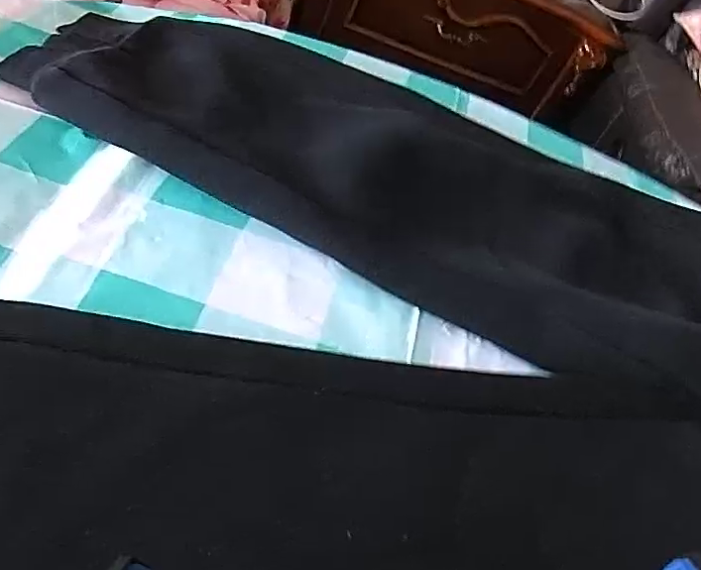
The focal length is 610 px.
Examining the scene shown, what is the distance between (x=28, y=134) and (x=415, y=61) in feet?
2.804

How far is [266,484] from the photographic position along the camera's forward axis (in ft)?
0.810

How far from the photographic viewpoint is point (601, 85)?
3.493 ft

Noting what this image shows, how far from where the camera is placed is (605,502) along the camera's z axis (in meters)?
0.282

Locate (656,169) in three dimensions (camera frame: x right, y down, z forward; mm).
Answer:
(404, -170, 745)

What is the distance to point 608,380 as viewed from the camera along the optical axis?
13.00 inches

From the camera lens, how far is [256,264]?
1.093ft

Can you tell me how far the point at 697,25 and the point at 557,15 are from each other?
26.7 cm

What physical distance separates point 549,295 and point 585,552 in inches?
6.13

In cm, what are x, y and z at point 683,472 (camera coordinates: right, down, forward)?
(19.1, 10.3, 30.3)

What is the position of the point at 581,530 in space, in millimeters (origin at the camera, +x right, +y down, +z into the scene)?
(113, 119, 268)

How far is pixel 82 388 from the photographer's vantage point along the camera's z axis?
253 mm

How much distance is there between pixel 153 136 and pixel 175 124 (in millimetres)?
18

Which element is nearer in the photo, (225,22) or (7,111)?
(7,111)

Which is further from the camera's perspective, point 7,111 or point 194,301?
point 7,111

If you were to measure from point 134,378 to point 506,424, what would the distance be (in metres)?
0.183

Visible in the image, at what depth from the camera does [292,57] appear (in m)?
0.477

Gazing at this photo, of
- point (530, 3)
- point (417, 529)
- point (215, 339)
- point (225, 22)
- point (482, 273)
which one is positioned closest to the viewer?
point (417, 529)

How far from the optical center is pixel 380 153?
410mm

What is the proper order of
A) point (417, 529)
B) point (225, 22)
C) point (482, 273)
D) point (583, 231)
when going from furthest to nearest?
point (225, 22) → point (583, 231) → point (482, 273) → point (417, 529)

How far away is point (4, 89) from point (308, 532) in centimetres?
38.0

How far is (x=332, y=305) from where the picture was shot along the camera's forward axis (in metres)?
0.330

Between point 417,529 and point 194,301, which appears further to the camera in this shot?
point 194,301
